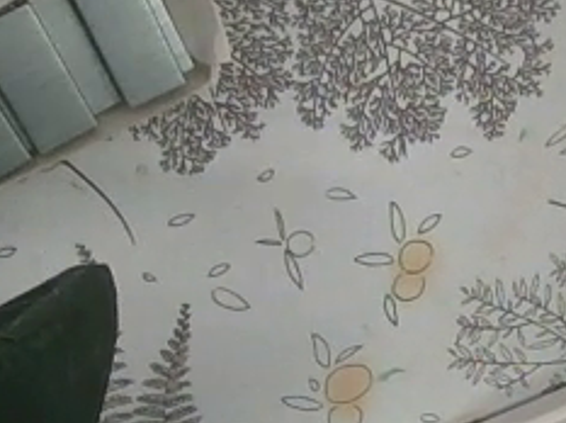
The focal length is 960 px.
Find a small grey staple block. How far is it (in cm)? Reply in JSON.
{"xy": [15, 49], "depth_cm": 17.7}
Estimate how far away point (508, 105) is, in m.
0.239
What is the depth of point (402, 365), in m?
0.248
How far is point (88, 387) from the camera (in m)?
0.138
